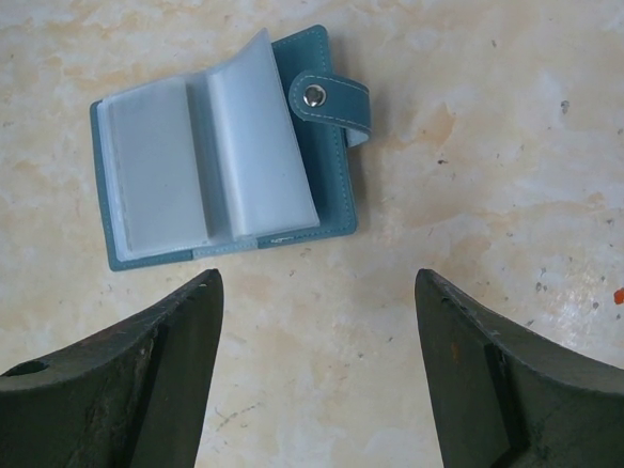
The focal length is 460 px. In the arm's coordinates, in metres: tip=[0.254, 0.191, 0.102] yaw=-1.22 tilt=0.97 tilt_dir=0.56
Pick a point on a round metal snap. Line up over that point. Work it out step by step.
Round metal snap: at (313, 94)
Spot straight below the gripper: (372, 267)
Error right in the picture ≈ -0.017 m
Error up in the picture ≈ 0.075 m
Picture right, in the arm's axes = (cos(yaw), sin(yaw)) = (cos(-1.22), sin(-1.22)) = (0.344, -0.939)
Picture up, in the arm's axes = (-sin(yaw), cos(yaw)) = (0.939, 0.344)
Move = error right × picture right + error up × picture up = -0.017 × (0.344, -0.939) + 0.075 × (0.939, 0.344) = (0.065, 0.042) m
New position = tip + move = (0.254, 0.191) + (0.065, 0.042) = (0.319, 0.233) m
Distance to move = √(0.065² + 0.042²) = 0.077 m
Lined up to begin with (within 0.02 m)? 0.077 ≥ 0.02, so no
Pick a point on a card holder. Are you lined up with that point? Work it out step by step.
Card holder: at (222, 178)
Spot straight below the gripper: (372, 267)
Error right in the picture ≈ -0.079 m
Error up in the picture ≈ 0.046 m
Picture right, in the arm's axes = (cos(yaw), sin(yaw)) = (cos(-1.22), sin(-1.22)) = (0.344, -0.939)
Picture up, in the arm's axes = (-sin(yaw), cos(yaw)) = (0.939, 0.344)
Move = error right × picture right + error up × picture up = -0.079 × (0.344, -0.939) + 0.046 × (0.939, 0.344) = (0.016, 0.090) m
New position = tip + move = (0.254, 0.191) + (0.016, 0.090) = (0.270, 0.281) m
Distance to move = √(0.016² + 0.090²) = 0.091 m
Lined up (within 0.02 m)? 0.091 ≥ 0.02, so no
